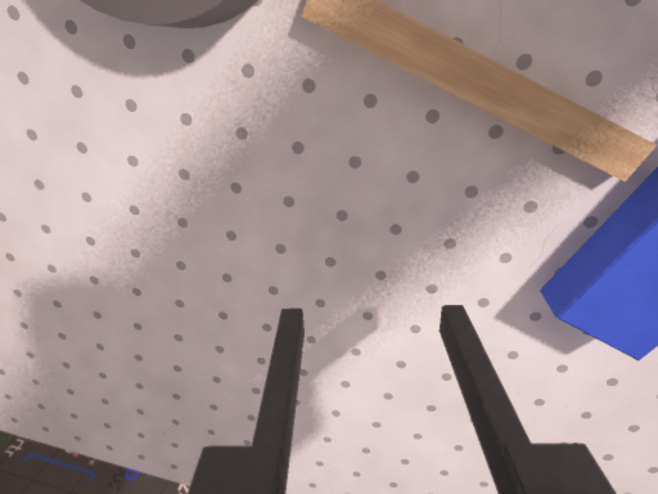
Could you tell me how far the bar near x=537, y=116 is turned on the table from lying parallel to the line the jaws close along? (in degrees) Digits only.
26
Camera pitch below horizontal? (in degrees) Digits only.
62
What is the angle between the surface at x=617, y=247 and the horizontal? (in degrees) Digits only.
89
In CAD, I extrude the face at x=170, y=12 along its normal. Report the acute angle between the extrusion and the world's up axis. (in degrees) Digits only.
0
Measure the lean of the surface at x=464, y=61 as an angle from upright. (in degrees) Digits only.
90
